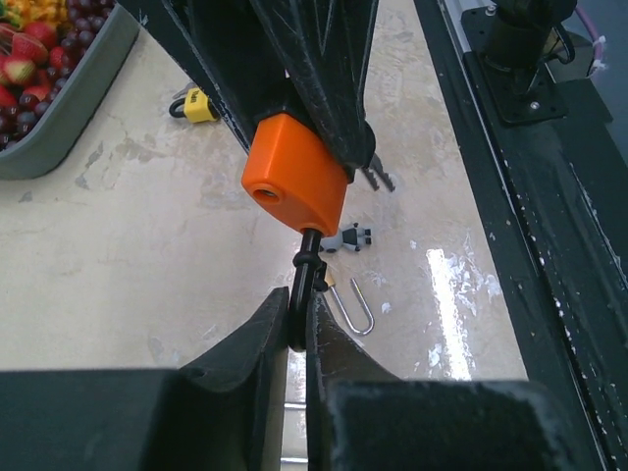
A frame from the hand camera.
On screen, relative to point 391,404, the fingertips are higher.
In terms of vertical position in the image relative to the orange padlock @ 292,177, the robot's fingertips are further down.
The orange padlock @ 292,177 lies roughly 5 centimetres from the fingertips.
